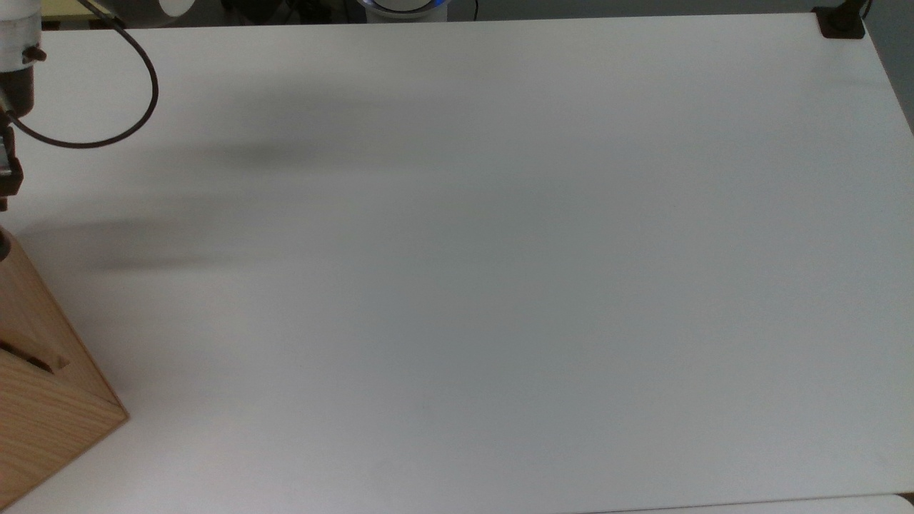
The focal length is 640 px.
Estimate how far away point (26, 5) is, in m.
0.52
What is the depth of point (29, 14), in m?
0.53
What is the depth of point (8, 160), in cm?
61.8
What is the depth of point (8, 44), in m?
0.53
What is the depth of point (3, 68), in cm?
53.6
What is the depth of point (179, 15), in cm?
57.5
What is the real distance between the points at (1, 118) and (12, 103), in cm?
1.7
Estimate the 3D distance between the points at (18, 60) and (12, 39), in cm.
2.1
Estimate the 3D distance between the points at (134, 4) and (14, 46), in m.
0.10
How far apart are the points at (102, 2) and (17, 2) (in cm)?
6.3
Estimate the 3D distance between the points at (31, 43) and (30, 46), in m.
0.003
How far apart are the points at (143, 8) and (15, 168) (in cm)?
19.5
